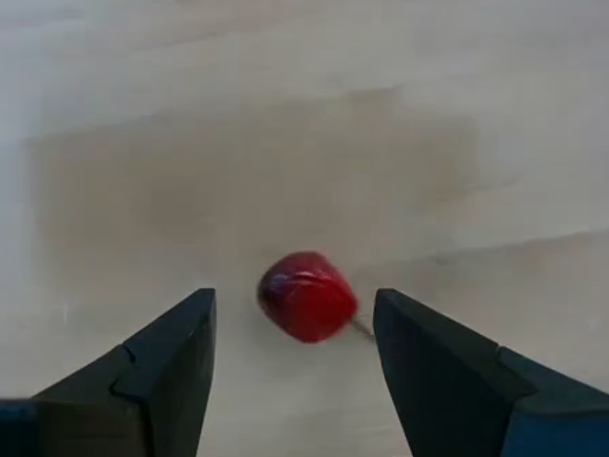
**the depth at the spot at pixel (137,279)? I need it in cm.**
around 12.6 centimeters

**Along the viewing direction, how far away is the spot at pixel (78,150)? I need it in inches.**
around 4.4 inches

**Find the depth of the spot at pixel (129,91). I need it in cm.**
around 11.0 centimeters

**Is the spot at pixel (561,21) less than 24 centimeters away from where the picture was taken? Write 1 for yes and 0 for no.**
1

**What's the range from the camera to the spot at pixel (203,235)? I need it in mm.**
around 124 millimeters

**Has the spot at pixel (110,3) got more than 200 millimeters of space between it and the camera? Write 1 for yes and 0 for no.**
0

